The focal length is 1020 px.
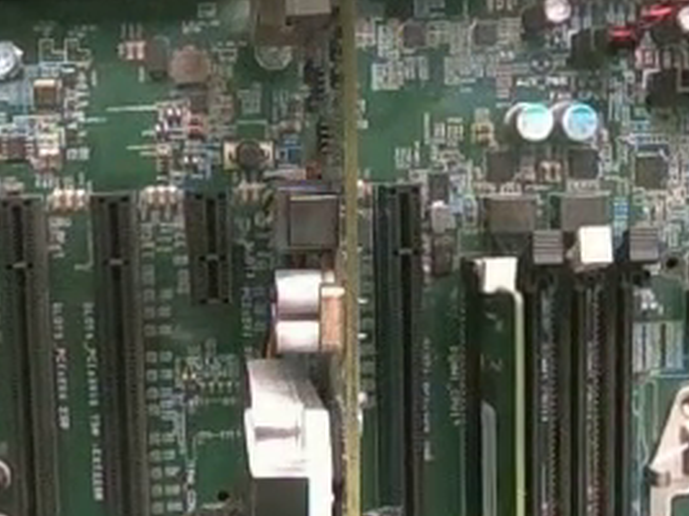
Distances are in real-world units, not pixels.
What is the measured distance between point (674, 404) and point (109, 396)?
0.127 m

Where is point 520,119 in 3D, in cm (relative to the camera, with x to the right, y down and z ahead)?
(3.7, -3.0, 22.2)

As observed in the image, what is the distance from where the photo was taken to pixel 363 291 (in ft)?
0.743

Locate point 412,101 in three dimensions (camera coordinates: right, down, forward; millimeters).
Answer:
(15, -35, 225)

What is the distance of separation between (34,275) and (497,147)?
105 mm

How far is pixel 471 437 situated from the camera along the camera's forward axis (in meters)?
0.232

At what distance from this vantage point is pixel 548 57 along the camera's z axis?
0.747 feet

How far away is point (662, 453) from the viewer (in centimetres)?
23.9

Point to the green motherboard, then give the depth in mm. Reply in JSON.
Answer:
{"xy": [111, 119], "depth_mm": 216}

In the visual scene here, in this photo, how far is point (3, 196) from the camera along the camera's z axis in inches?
8.43

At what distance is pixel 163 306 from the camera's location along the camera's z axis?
0.728ft

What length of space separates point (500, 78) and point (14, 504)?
0.143 meters

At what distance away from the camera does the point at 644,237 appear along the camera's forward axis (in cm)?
21.6

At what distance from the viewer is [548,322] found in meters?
0.231

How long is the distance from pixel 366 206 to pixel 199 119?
0.136 ft

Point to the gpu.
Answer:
(294, 453)
